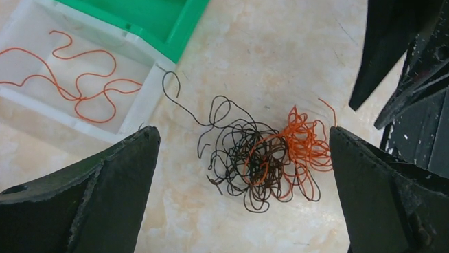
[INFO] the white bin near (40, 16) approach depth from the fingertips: 8.7 inches
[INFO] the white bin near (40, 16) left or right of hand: left
